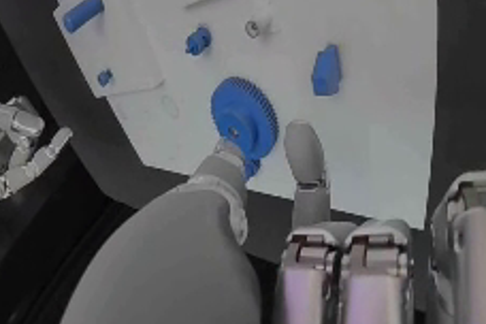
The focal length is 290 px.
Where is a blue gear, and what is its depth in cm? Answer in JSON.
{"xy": [241, 114], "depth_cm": 21.5}
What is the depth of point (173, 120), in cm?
30.1
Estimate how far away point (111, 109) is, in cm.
37.0
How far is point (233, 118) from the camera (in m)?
0.218
